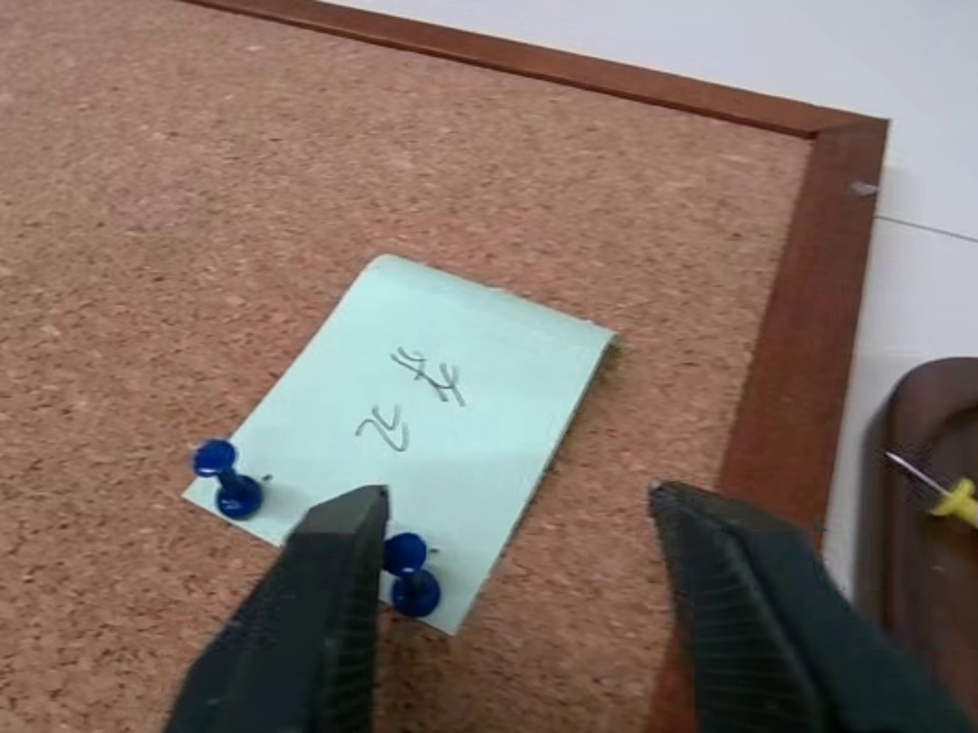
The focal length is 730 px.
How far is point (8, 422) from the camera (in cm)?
12.7
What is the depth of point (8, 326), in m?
0.142
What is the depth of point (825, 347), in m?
0.140
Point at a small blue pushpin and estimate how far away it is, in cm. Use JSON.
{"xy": [241, 496], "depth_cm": 11.3}
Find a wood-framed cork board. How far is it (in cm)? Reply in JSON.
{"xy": [137, 191], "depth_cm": 17.3}
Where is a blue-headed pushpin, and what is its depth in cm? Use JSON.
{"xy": [413, 591], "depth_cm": 10.4}
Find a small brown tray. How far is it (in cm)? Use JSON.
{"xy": [965, 608], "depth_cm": 11.0}
